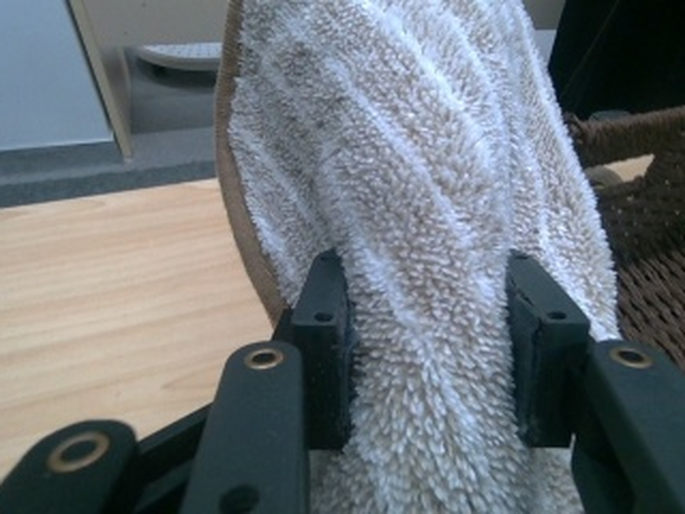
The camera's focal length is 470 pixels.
How far away from the viewer does the spot at [405, 39] sit? (in cm)
Answer: 9 cm
How far away from the viewer does the spot at [617, 217] sit? (in cm)
Answer: 29 cm
How far away from the viewer does the spot at [335, 457] sit? (in cm)
Answer: 8 cm
How far away from the viewer does the spot at [195, 142] sit? (in cm)
Answer: 148 cm
How far away from the viewer does the spot at [450, 363] sit? (in cm)
Answer: 8 cm
How far away from the viewer does the spot at [272, 457] sit? (in cm)
Answer: 5 cm
Could you estimate how far the spot at [219, 283] is from the camera? (in cm)
Answer: 30 cm
In three-dimensional space, how far apart are the spot at [405, 39] and the spot at [335, 457]? (in cm)
Answer: 8 cm
